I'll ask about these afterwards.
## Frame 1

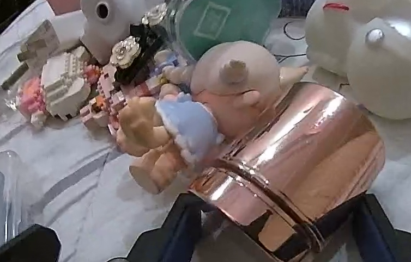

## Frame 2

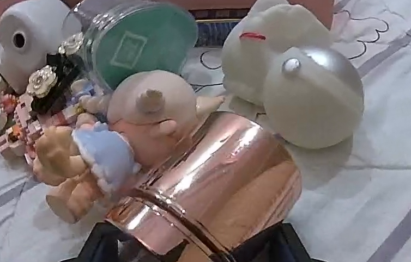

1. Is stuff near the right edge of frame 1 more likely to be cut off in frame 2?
no
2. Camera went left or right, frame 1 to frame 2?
right
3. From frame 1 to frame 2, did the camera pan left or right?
right
